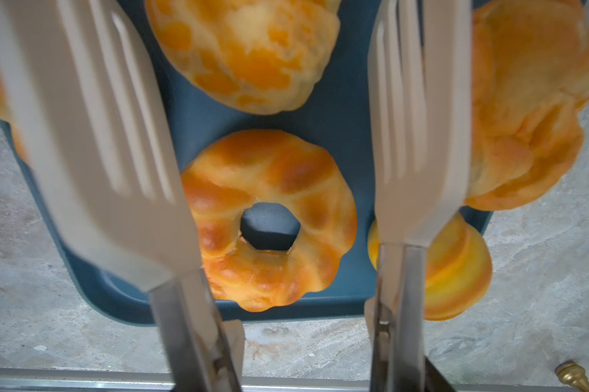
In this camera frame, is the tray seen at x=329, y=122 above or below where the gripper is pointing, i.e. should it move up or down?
up

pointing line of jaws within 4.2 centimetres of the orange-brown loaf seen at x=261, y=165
no

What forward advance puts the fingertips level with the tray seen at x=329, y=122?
roughly 7.0 centimetres

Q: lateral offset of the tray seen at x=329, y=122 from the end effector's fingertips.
right 1.4 centimetres

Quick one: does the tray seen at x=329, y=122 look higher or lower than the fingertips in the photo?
higher

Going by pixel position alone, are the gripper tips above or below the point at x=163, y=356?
above

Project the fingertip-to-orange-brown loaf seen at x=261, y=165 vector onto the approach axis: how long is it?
roughly 4.1 centimetres

